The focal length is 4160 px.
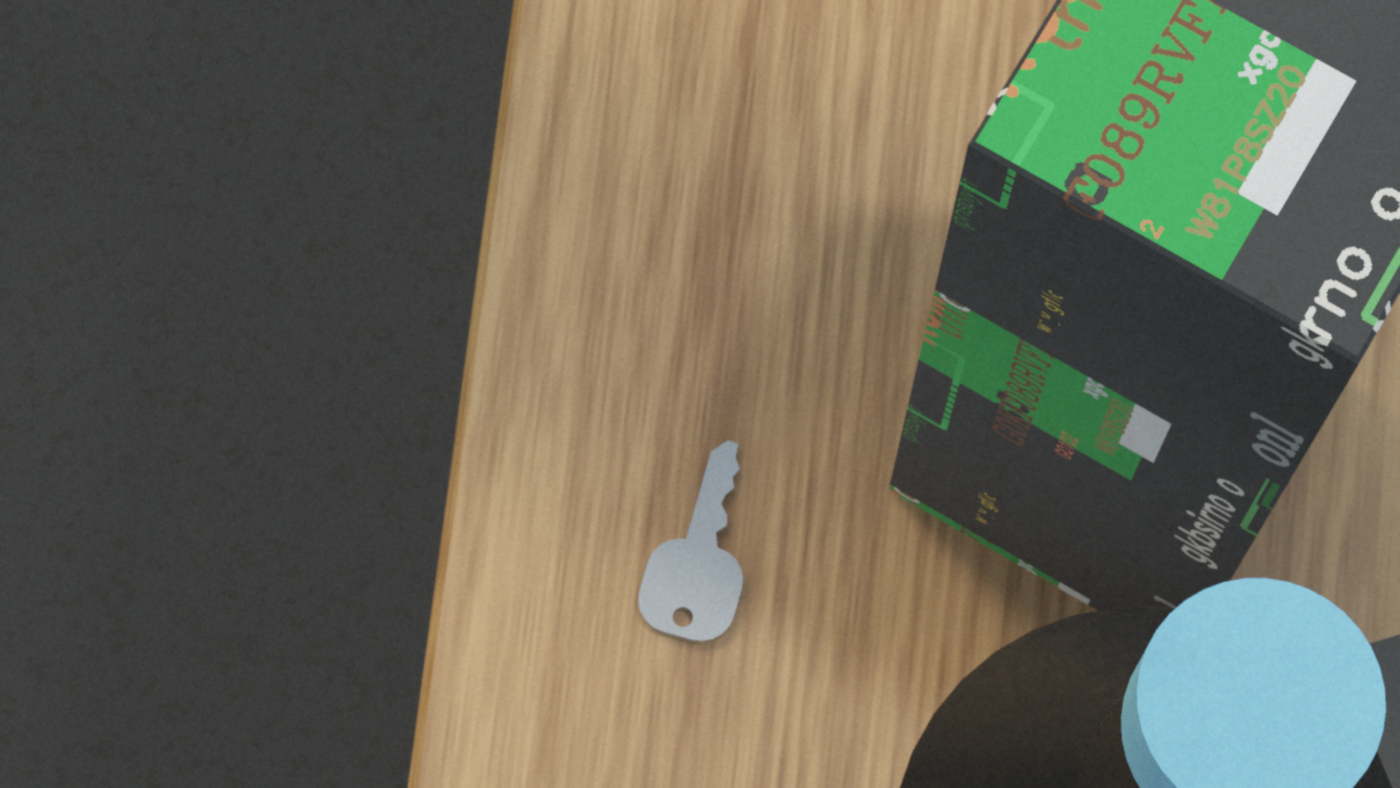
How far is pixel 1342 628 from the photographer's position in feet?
1.65

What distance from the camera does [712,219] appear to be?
0.83 meters

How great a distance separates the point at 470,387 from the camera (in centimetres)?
82.3

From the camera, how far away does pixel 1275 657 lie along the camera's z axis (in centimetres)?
50.3

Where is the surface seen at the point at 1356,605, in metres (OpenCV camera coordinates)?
(0.128, 0.041, 0.814)

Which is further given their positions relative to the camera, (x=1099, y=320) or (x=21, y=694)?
(x=21, y=694)

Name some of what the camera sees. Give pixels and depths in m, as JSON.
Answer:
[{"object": "box", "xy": [1157, 285], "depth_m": 0.630}]

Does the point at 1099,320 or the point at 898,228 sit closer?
the point at 1099,320

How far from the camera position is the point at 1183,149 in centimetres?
62.1

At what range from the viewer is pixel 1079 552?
0.78 meters

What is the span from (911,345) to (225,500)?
0.68 m

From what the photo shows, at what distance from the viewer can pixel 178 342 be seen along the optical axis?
1490mm

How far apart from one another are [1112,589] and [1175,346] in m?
0.15

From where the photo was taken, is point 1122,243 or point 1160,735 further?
point 1122,243

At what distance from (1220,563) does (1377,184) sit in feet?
0.44

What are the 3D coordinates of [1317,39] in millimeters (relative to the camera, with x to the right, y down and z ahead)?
(93, -53, 626)

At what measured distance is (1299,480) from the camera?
2.692 ft

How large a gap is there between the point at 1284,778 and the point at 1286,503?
325 mm
